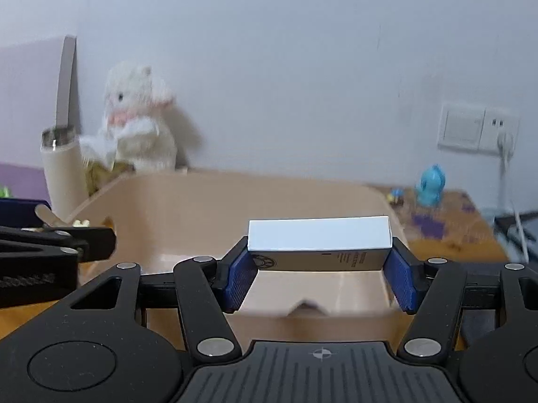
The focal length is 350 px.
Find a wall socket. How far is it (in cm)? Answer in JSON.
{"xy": [479, 128], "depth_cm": 64.5}
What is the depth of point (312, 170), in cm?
69.9
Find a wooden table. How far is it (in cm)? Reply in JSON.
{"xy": [455, 224], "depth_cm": 55.6}
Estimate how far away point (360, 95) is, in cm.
64.1
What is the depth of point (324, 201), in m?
0.39
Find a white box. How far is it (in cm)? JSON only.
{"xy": [319, 239], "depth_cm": 12.8}
